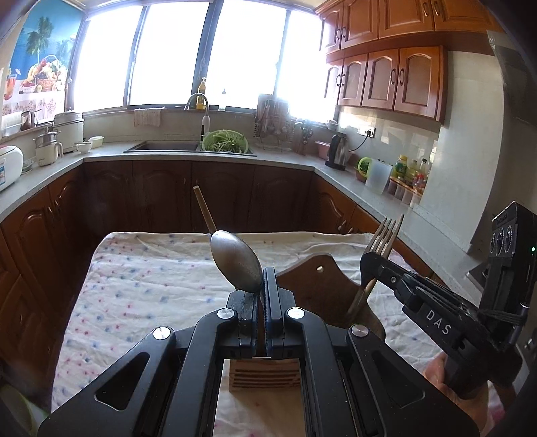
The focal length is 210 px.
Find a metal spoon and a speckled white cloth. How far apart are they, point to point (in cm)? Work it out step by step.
Metal spoon: pixel (235, 258), depth: about 9.4 cm
Speckled white cloth: pixel (144, 281), depth: about 32.9 cm
Gap in the image plane: about 22.0 cm
Depth gap = 32.9 - 9.4 = 23.5 cm
Distance = sqrt(gap in the image plane^2 + depth gap^2) = sqrt(22.0^2 + 23.5^2) = 32.2 cm
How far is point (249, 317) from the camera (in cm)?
8.0
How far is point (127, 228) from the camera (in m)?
1.14
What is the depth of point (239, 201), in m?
1.23
